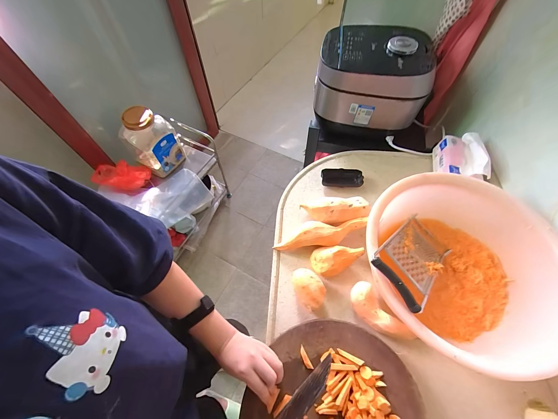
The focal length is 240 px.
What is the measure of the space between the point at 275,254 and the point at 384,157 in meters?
0.448

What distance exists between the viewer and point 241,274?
4.368 ft

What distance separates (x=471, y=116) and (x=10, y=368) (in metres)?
1.054

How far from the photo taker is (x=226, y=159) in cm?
175.4

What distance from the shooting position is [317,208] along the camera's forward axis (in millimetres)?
565

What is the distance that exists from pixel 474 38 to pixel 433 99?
0.632ft

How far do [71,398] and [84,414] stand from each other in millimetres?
19

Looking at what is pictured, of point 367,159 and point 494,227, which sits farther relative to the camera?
point 367,159

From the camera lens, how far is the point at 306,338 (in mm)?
437

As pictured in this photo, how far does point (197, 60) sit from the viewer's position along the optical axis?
1.429 meters

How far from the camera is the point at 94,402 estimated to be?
0.182 metres

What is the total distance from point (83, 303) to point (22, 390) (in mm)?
59

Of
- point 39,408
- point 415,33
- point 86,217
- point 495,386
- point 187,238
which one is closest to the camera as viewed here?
point 39,408

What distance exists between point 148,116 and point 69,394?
104.0cm

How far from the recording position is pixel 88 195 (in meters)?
0.277

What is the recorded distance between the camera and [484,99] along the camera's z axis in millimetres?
698

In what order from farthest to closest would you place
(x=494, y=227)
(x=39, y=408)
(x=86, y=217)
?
(x=494, y=227)
(x=86, y=217)
(x=39, y=408)

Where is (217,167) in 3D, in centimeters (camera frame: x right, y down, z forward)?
(-38.3, -26.0, 146.7)

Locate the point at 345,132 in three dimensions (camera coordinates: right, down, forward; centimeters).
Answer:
(21.3, -24.7, 76.8)

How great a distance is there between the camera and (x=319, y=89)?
0.713m

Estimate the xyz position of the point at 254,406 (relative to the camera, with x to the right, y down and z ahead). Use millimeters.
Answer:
(-41, 325, 392)

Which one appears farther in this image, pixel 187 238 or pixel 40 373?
pixel 187 238

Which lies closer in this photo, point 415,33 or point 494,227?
point 494,227
